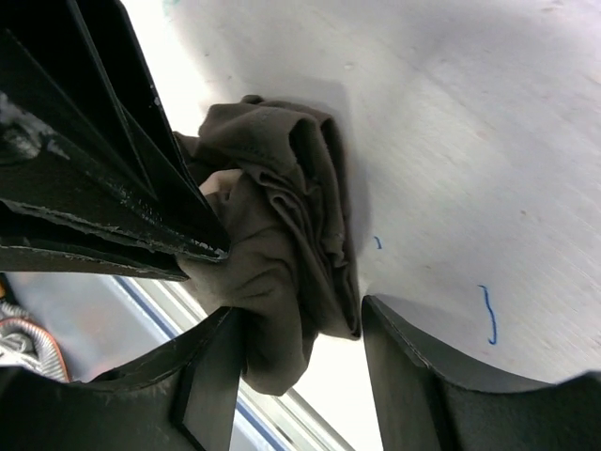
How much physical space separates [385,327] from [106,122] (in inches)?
3.62

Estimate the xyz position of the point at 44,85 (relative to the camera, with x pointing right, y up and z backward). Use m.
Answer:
(-0.053, 0.030, -0.074)

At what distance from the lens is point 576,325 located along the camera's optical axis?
10.6 cm

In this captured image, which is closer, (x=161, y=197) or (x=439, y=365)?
(x=439, y=365)

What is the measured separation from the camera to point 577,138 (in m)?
0.09

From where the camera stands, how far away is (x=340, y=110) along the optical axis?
0.12 meters

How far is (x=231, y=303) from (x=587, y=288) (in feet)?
0.35

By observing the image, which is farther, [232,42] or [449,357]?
[232,42]

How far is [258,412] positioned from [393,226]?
194 millimetres

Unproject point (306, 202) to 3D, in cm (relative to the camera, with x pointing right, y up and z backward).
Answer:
(-0.1, 1.0, -12.4)

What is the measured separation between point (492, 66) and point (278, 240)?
77 mm

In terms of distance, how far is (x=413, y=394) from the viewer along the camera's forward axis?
0.270ft

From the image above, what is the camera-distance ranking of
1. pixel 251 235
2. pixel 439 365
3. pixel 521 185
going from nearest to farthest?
pixel 439 365, pixel 521 185, pixel 251 235

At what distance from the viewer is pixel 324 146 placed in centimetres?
12.0

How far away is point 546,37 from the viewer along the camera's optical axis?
8.2cm

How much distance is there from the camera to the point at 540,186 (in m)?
0.10

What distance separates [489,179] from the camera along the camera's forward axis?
10.2cm

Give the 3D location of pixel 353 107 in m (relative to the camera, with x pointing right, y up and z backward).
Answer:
(0.014, 0.039, -0.117)

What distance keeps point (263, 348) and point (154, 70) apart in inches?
5.15

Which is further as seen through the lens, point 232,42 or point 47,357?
point 47,357

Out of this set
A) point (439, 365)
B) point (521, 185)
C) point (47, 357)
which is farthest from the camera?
point (47, 357)

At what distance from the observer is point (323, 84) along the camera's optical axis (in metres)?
0.12

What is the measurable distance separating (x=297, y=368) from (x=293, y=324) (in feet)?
0.07
